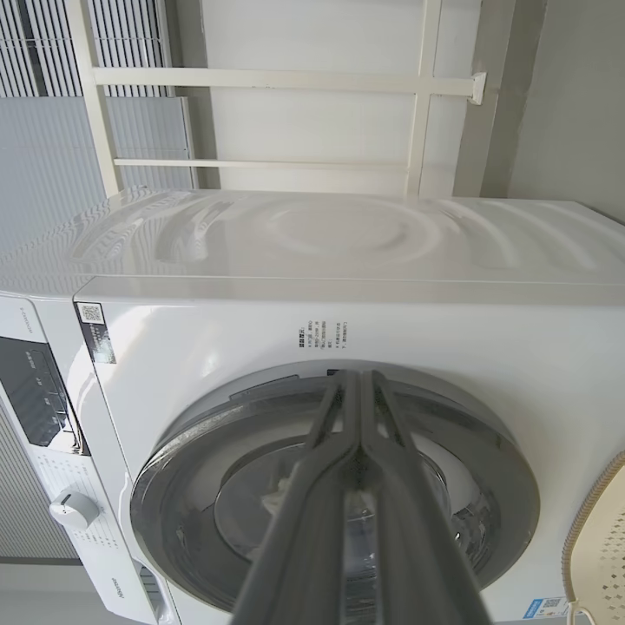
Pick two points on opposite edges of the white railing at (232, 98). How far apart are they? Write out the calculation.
Actual span ≈ 91.3 cm
Edge pixels: (84, 98), (481, 98)
Apparent span = 481 - 84 = 397 px
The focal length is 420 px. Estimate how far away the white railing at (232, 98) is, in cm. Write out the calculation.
Depth = focal length × actual span / apparent span = 420 × 91.3 / 397 = 96.6 cm
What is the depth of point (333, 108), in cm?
102.4
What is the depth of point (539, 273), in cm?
43.9
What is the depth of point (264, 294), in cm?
38.7
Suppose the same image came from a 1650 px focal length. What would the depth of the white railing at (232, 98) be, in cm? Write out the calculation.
Depth = focal length × actual span / apparent span = 1650 × 91.3 / 397 = 379.5 cm
